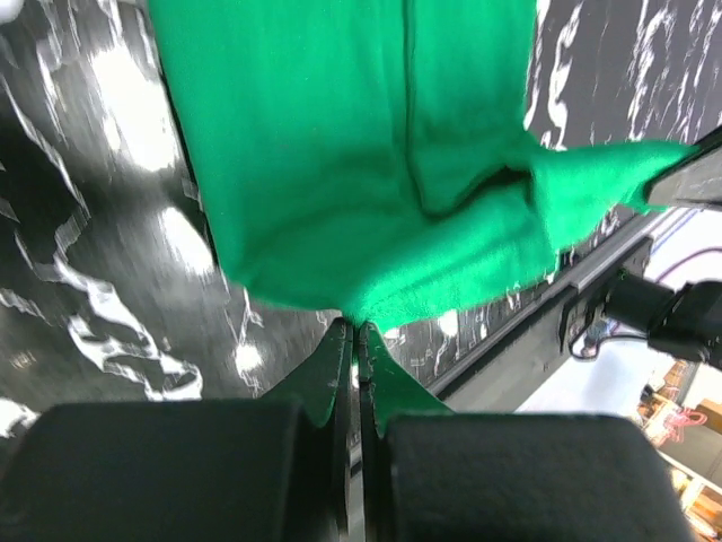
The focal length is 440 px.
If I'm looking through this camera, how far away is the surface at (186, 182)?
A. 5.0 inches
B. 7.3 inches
B. 7.3 inches
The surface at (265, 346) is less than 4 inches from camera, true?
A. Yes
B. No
B. No
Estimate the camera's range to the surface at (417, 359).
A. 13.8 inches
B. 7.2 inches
A. 13.8 inches
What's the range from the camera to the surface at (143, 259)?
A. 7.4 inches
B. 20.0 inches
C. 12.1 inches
A. 7.4 inches
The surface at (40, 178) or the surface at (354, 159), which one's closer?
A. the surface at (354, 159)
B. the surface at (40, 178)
B. the surface at (40, 178)
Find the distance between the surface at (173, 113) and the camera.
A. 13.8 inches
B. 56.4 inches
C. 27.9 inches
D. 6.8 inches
D. 6.8 inches
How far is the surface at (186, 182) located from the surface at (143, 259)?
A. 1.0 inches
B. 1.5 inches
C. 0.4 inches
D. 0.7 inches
B. 1.5 inches
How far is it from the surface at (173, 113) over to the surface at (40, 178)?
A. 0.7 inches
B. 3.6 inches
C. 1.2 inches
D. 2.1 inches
D. 2.1 inches
